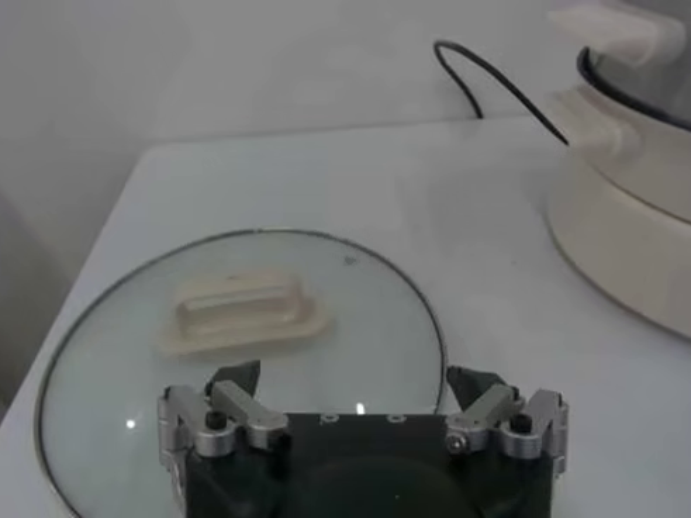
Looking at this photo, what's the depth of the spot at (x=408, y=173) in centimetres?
~53.8 centimeters.

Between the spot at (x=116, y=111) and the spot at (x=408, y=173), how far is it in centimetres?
~38.0 centimeters.

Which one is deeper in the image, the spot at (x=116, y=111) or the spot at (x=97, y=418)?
The spot at (x=116, y=111).

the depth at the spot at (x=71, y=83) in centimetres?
~55.4 centimeters.

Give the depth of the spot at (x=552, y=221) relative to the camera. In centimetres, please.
~43.6 centimeters.

